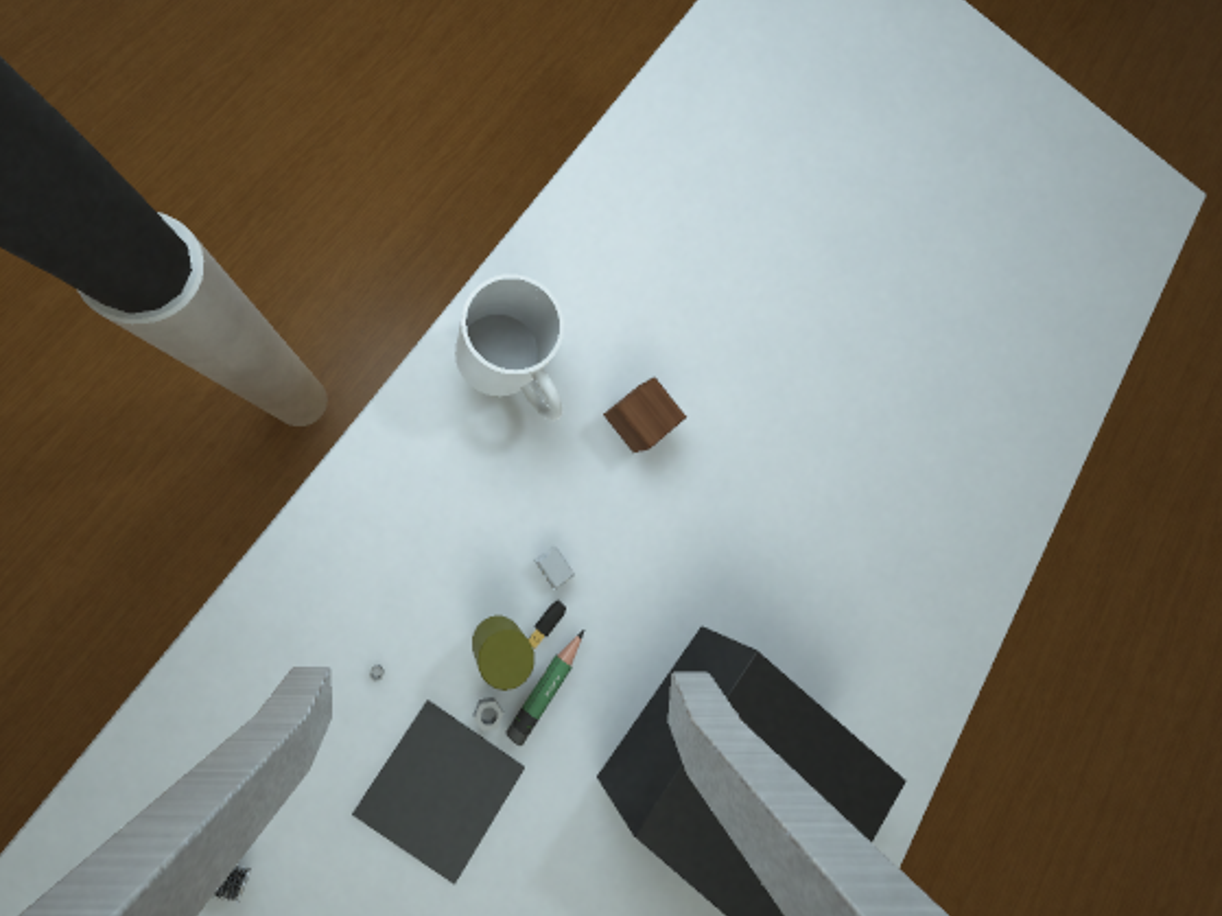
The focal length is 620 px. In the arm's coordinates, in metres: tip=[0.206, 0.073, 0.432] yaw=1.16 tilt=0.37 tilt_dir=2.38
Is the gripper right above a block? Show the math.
Block: pixel (554, 567)
Where the gripper would land: (448, 564)
Error right in the image ~ 0.080 m
Error up in the image ~ 0.000 m
Image right, in the arm's axes = (cos(yaw), sin(yaw)) = (cos(1.16), sin(1.16)) = (0.399, 0.917)
Image up, in the arm's axes = (-sin(yaw), cos(yaw)) = (-0.917, 0.399)
Move = error right * image right + error up * image up = 0.080 * (0.399, 0.917) + 0.000 * (-0.917, 0.399) = (0.032, 0.073) m
Target = tip + move = (0.206, 0.073) + (0.032, 0.073) = (0.238, 0.146) m
Distance to move = sqrt(0.032**2 + 0.073**2) = 0.080 m
Lined up (within 0.02 m)? 0.080 >= 0.02, so no
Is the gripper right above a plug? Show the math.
Plug: pixel (547, 621)
Where the gripper would land: (448, 564)
Error right in the image ~ 0.077 m
Error up in the image ~ -0.041 m
Image right, in the arm's axes = (cos(yaw), sin(yaw)) = (cos(1.16), sin(1.16)) = (0.399, 0.917)
Image up, in the arm's axes = (-sin(yaw), cos(yaw)) = (-0.917, 0.399)
Move = error right * image right + error up * image up = 0.077 * (0.399, 0.917) + (-0.041) * (-0.917, 0.399) = (0.068, 0.054) m
Target = tip + move = (0.206, 0.073) + (0.068, 0.054) = (0.274, 0.127) m
Distance to move = sqrt(0.068**2 + 0.054**2) = 0.087 m
Lined up (within 0.02 m)? 0.087 >= 0.02, so no
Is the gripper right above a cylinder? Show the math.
Cylinder: pixel (501, 652)
Where the gripper would land: (448, 564)
Error right in the image ~ 0.036 m
Error up in the image ~ -0.052 m
Image right, in the arm's axes = (cos(yaw), sin(yaw)) = (cos(1.16), sin(1.16)) = (0.399, 0.917)
Image up, in the arm's axes = (-sin(yaw), cos(yaw)) = (-0.917, 0.399)
Move = error right * image right + error up * image up = 0.036 * (0.399, 0.917) + (-0.052) * (-0.917, 0.399) = (0.062, 0.012) m
Target = tip + move = (0.206, 0.073) + (0.062, 0.012) = (0.268, 0.085) m
Distance to move = sqrt(0.062**2 + 0.012**2) = 0.063 m
Lined up (within 0.02 m)? 0.063 >= 0.02, so no
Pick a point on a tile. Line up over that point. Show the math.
Tile: pixel (440, 792)
Where the gripper would land: (448, 564)
Error right in the image ~ 0.001 m
Error up in the image ~ -0.160 m
Image right, in the arm's axes = (cos(yaw), sin(yaw)) = (cos(1.16), sin(1.16)) = (0.399, 0.917)
Image up, in the arm's axes = (-sin(yaw), cos(yaw)) = (-0.917, 0.399)
Move = error right * image right + error up * image up = 0.001 * (0.399, 0.917) + (-0.160) * (-0.917, 0.399) = (0.147, -0.063) m
Target = tip + move = (0.206, 0.073) + (0.147, -0.063) = (0.353, 0.010) m
Distance to move = sqrt(0.147**2 + (-0.063)**2) = 0.160 m
Lined up already (within 0.02 m)? 0.160 >= 0.02, so no
